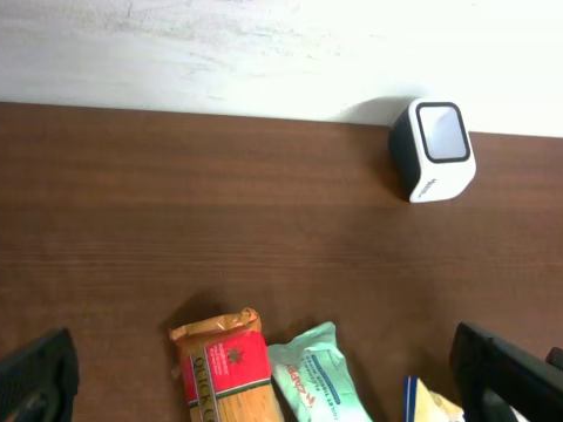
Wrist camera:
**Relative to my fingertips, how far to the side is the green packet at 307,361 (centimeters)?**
right by 4.0

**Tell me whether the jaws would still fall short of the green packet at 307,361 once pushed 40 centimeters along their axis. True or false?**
False.

